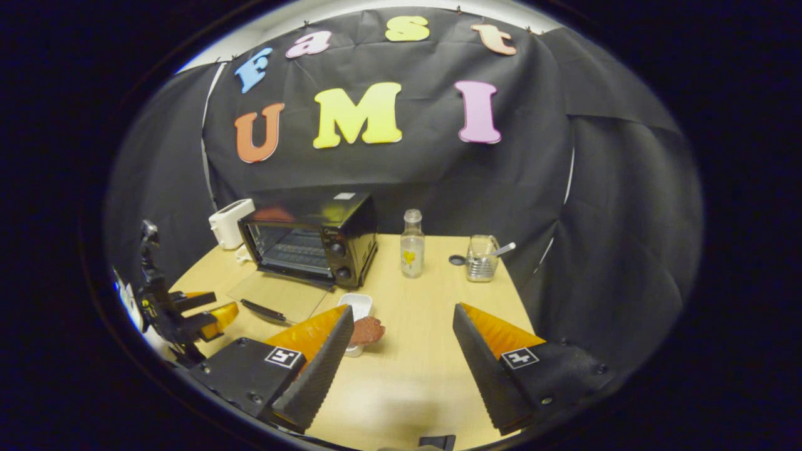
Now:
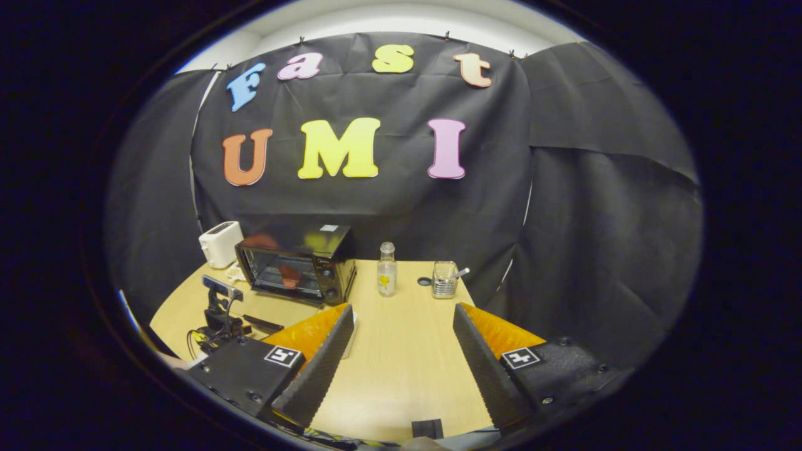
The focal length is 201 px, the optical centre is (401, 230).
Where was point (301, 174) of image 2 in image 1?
[316, 143]
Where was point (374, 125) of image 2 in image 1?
[394, 89]
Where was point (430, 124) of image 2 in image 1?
[457, 86]
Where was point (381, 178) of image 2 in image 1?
[406, 143]
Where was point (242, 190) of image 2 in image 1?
[256, 166]
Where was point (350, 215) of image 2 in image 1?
[372, 184]
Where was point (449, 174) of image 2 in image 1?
[483, 138]
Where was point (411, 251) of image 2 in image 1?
[442, 225]
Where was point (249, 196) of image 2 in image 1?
[263, 172]
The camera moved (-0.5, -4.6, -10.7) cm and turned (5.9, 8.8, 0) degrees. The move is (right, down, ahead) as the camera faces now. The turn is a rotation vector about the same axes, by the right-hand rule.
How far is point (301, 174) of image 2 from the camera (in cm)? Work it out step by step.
Same point in image 1: (316, 143)
Lens distortion: too large to triangulate
Depth: about 78.2 cm
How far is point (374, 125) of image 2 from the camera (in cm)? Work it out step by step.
Same point in image 1: (394, 89)
Lens distortion: too large to triangulate
Depth: about 75.0 cm
